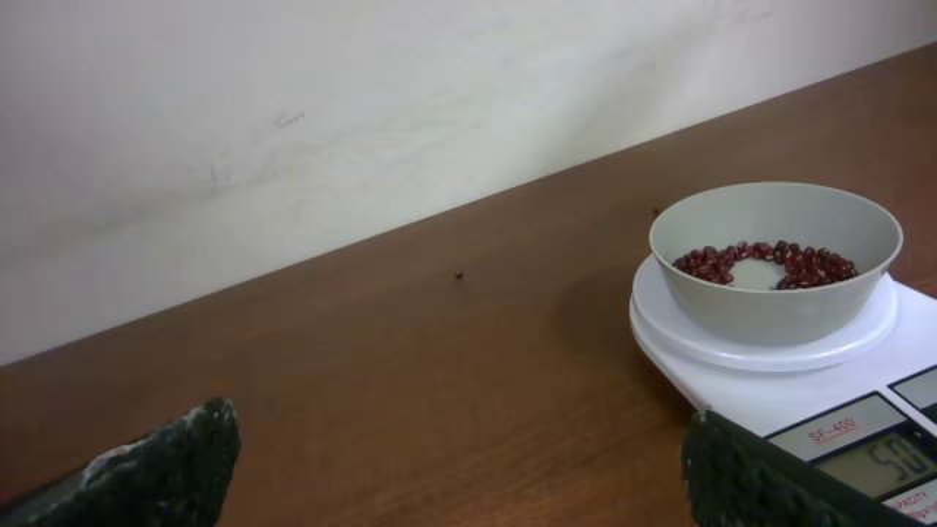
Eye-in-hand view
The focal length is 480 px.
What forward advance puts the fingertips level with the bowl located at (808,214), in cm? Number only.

21

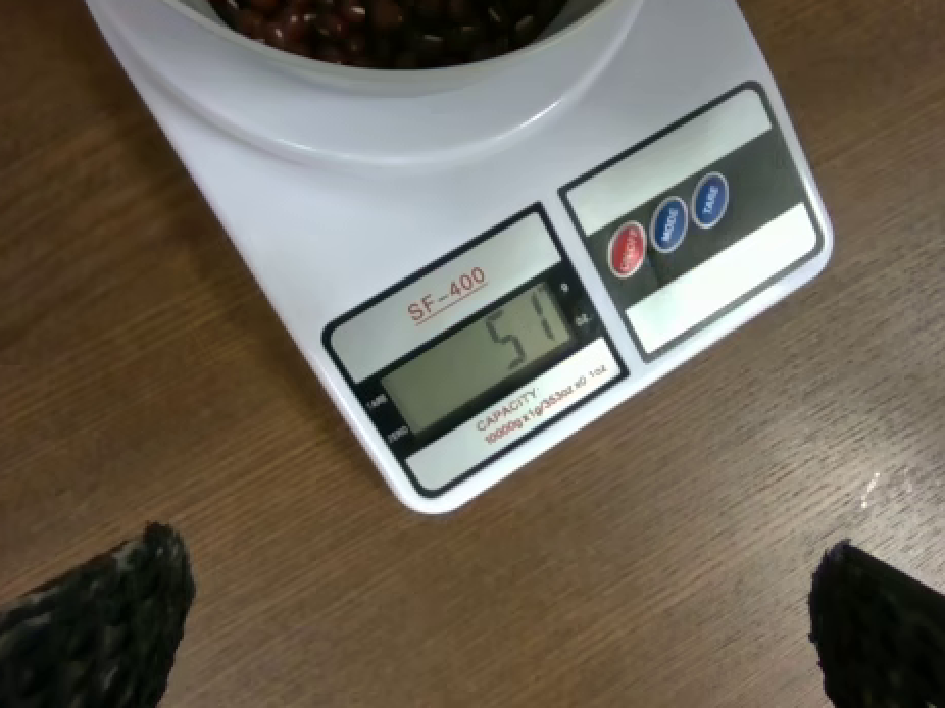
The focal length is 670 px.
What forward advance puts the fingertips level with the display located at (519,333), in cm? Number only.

9

